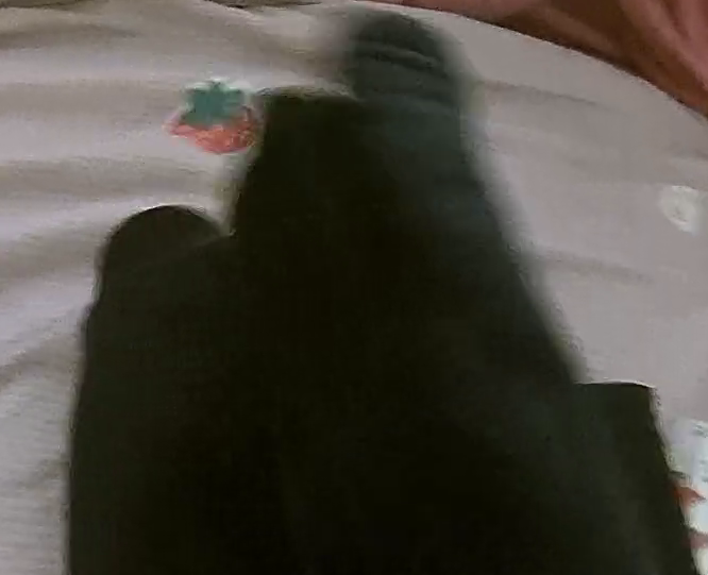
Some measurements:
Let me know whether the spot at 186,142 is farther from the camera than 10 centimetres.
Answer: Yes.
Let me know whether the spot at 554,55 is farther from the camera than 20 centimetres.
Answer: Yes.
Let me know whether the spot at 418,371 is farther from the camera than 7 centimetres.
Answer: Yes.
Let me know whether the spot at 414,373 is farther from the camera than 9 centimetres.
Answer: Yes.
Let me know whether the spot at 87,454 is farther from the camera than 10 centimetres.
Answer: Yes.
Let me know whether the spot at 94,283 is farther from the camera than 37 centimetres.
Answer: No.
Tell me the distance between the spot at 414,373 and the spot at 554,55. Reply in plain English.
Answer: Close to 36.1 centimetres.
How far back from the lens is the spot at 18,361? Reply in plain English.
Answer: The spot at 18,361 sits about 22.4 centimetres away.
